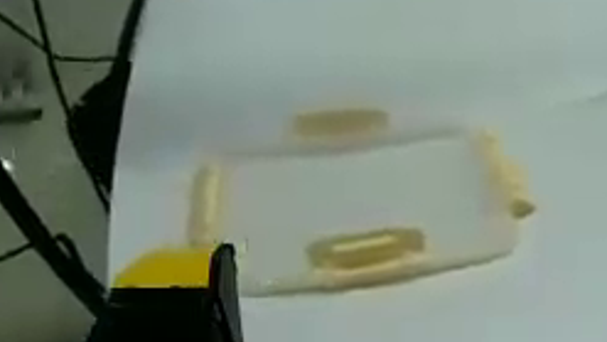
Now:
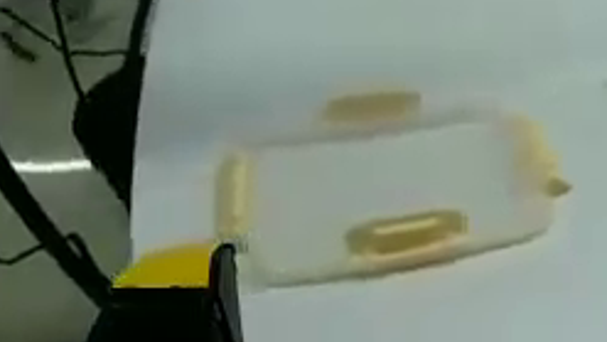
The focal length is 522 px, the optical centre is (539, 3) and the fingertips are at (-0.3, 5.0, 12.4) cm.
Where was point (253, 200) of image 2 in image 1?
[223, 211]
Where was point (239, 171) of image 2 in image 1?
[212, 181]
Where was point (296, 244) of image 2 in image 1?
[264, 256]
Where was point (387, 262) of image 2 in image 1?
[348, 277]
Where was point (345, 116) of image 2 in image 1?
[315, 131]
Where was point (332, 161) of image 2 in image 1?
[302, 174]
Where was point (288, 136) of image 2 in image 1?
[261, 148]
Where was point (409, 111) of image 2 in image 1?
[376, 128]
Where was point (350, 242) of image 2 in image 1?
[311, 256]
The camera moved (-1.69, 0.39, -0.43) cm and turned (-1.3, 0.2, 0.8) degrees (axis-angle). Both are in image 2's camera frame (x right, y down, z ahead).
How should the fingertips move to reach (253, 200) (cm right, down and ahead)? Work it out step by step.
Same point in image 1: (223, 211)
Lens distortion: too large to triangulate
Estimated depth ≈ 25.4 cm
Right of the camera ≈ -16.6 cm
Down from the camera ≈ 11.5 cm
From the fingertips = (right, down, depth) - fingertips = (-16.6, 11.5, 25.4) - (-0.3, 5.0, 12.4) = (-16.3, 6.5, 13.0) cm
If I closed now, would that point be between the fingertips? no
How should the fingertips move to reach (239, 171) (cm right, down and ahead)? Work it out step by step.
Same point in image 1: (212, 181)
Lens distortion: too large to triangulate
Estimated depth ≈ 26.3 cm
Right of the camera ≈ -18.0 cm
Down from the camera ≈ 10.0 cm
From the fingertips = (right, down, depth) - fingertips = (-18.0, 10.0, 26.3) - (-0.3, 5.0, 12.4) = (-17.7, 5.0, 13.9) cm
If I closed now, would that point be between the fingertips? no
